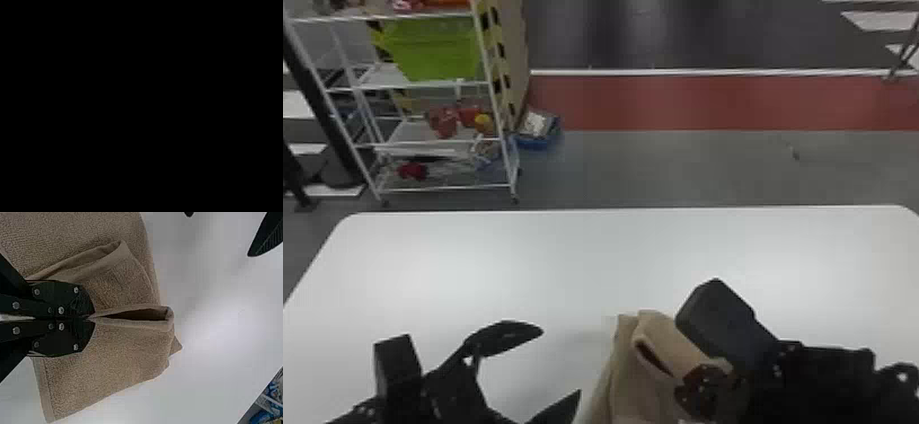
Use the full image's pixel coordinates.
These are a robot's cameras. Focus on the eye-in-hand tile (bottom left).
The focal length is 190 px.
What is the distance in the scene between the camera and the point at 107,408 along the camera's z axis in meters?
0.29

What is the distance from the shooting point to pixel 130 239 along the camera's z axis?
0.25 m

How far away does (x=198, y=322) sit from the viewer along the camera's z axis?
331mm

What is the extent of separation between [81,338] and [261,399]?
5.797 ft

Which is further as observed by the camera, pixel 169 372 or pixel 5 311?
pixel 169 372

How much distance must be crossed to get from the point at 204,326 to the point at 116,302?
0.567 ft

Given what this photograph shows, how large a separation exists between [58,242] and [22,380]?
0.17 meters

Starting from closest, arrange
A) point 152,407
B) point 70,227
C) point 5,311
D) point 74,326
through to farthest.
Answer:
point 5,311
point 74,326
point 70,227
point 152,407

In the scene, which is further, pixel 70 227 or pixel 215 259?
pixel 215 259

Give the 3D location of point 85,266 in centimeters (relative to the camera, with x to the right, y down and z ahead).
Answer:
(-6.6, -6.1, 23.3)

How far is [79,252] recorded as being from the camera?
0.23 metres

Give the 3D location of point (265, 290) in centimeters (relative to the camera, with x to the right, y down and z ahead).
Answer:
(26.1, -5.9, 37.9)

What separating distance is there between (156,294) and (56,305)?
155mm

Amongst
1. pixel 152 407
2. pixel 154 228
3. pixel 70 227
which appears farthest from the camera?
pixel 152 407

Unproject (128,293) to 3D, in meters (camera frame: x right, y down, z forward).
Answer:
(-0.016, -0.031, 0.250)

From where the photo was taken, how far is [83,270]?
0.761ft

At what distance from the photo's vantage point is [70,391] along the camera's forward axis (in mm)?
239

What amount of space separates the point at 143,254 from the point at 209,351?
212 millimetres

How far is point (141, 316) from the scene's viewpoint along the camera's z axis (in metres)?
0.23

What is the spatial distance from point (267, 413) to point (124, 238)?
2070 millimetres

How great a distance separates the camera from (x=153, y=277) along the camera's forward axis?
0.884 ft

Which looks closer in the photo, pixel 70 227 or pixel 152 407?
pixel 70 227

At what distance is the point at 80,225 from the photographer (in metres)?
0.22
